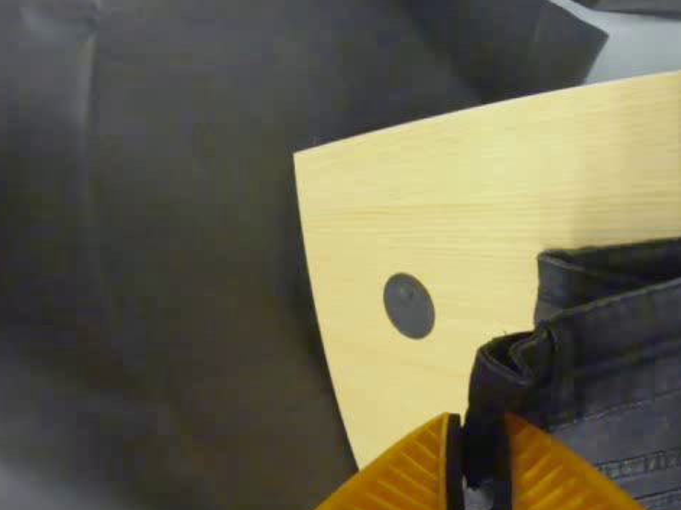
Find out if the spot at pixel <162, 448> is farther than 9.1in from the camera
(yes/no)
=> Yes
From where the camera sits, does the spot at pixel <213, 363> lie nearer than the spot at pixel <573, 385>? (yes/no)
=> No
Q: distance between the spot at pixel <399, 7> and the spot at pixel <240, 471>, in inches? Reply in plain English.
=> In the real scene, the spot at pixel <399, 7> and the spot at pixel <240, 471> are separated by 22.5in, point to point.
